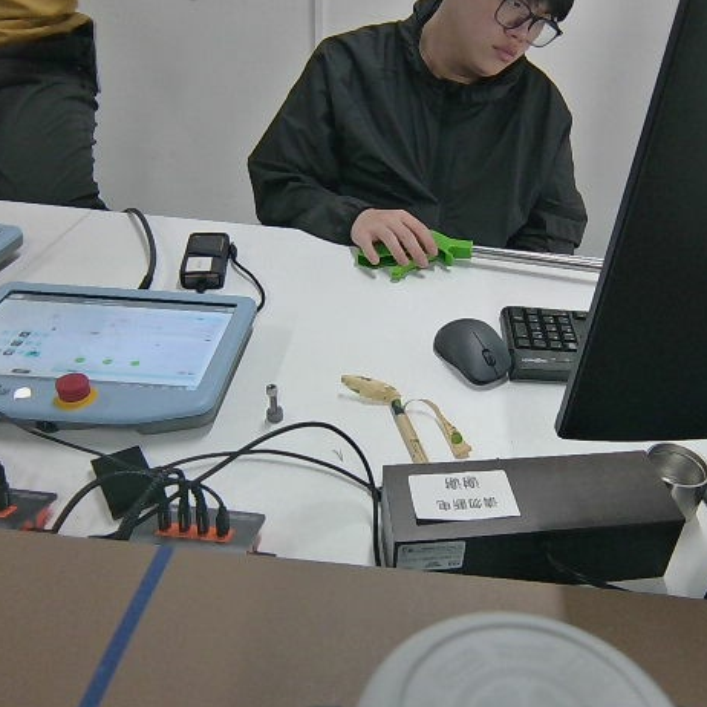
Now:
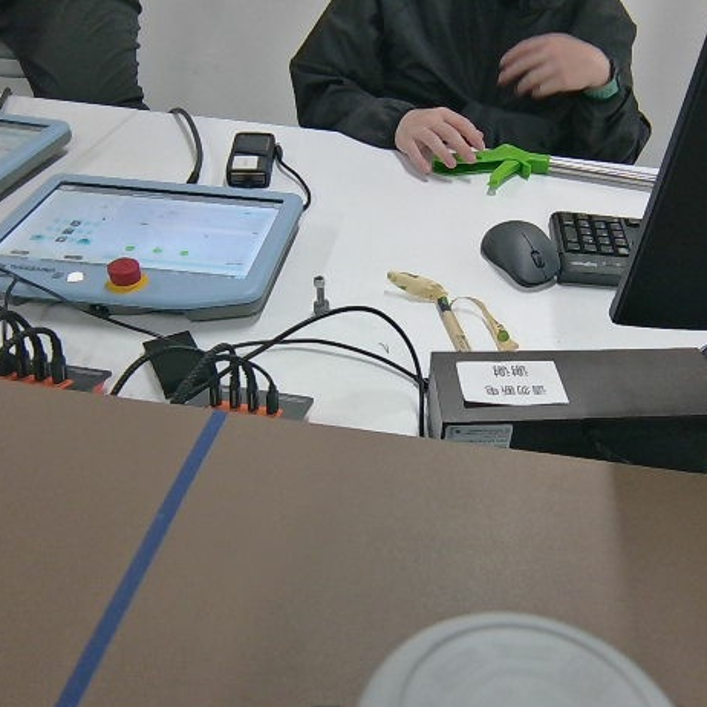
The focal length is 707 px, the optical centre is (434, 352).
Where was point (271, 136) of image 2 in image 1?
[225, 236]
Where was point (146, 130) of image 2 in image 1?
[99, 232]
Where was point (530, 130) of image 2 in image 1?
[480, 223]
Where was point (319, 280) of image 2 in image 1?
[271, 389]
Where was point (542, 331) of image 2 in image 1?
[495, 431]
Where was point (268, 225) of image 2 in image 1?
[221, 331]
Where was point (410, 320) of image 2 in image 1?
[364, 426]
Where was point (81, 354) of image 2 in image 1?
[26, 475]
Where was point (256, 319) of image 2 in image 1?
[207, 429]
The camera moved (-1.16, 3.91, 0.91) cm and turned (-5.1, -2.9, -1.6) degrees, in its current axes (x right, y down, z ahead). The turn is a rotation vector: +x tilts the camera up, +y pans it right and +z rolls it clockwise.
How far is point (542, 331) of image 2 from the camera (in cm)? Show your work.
Match in image 1: (495, 431)
Lens distortion: small
Corrected for the turn = (495, 431) rotated by (5.1, 2.9, 1.6) degrees = (529, 370)
Disparity in y = 370 - 331 = 39 px
Pixels from centre = 370 - 352 = 18 px
Depth = (focal length * move down - pixels from centre * move ahead) / disparity = (707 * 3.91 - 18 * 0.91) / 39 = (2764.37 - 16.38) / 39 = 2747.99 / 39 = 70.5 cm
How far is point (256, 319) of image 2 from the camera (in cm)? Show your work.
Match in image 1: (207, 429)
Lens distortion: small
Corrected for the turn = (207, 429) rotated by (5.1, 2.9, 1.6) degrees = (246, 359)
Disparity in y = 359 - 319 = 40 px
Pixels from centre = 359 - 352 = 7 px
Depth = (focal length * move down - pixels from centre * move ahead) / disparity = (707 * 3.91 - 7 * 0.91) / 40 = (2764.37 - 6.37) / 40 = 2758 / 40 = 69.0 cm
